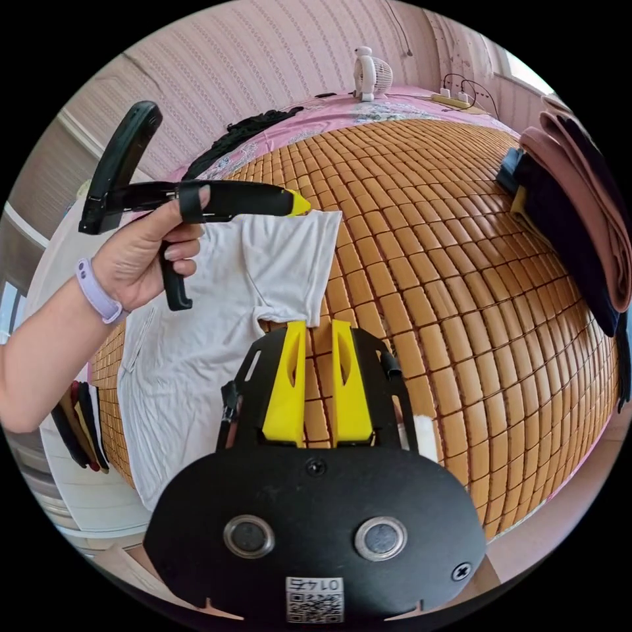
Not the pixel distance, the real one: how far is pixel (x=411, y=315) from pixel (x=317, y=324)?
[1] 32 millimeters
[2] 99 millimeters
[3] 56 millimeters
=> 2
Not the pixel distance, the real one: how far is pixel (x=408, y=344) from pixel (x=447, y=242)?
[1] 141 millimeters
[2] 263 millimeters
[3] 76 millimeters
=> 1
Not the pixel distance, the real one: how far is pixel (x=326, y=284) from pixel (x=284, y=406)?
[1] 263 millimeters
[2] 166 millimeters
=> 2
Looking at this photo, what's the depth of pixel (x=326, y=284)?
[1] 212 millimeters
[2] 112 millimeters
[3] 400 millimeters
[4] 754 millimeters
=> 1
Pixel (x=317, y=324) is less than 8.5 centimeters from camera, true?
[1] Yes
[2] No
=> 2
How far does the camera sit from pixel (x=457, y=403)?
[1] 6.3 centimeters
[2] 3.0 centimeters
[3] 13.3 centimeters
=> 3
